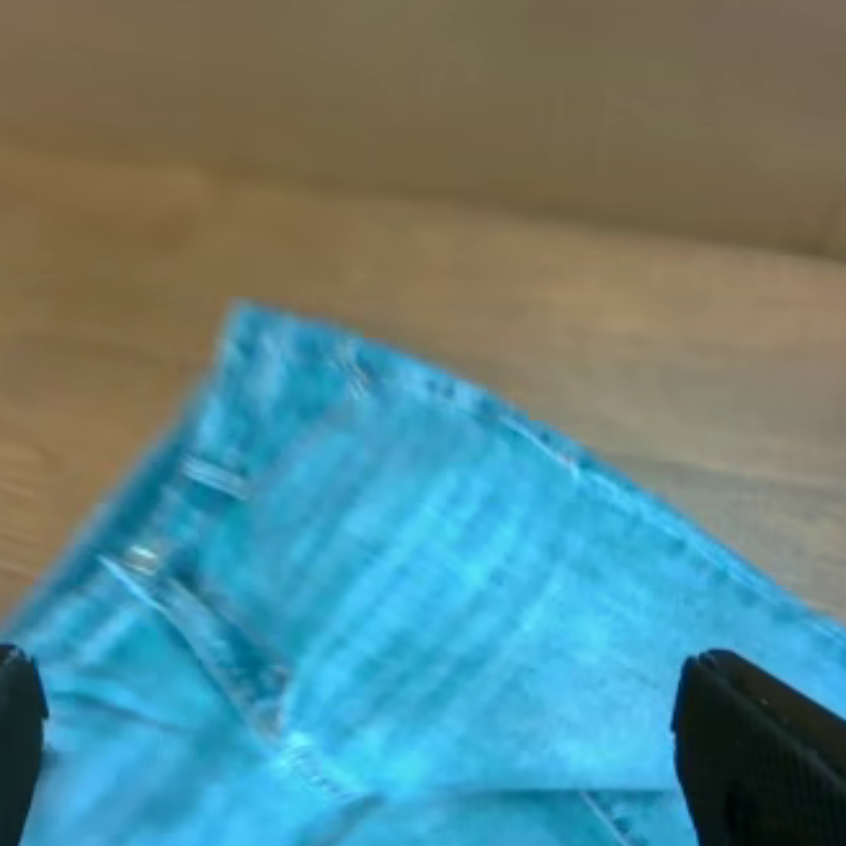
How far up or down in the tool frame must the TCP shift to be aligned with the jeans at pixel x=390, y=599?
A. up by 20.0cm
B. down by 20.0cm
B.

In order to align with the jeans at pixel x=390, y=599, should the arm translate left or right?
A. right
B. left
A.

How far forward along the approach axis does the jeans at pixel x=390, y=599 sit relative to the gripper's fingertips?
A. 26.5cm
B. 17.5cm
A.

